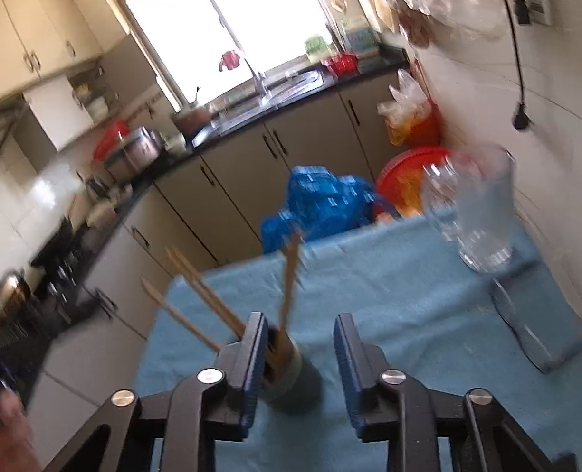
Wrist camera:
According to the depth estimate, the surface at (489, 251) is 31.8 cm from the camera.
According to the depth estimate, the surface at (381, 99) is 114.3 cm from the camera.
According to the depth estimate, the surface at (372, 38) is 127.2 cm from the camera.
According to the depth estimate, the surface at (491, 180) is 25.1 cm from the camera.
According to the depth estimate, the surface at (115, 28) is 131.0 cm from the camera.
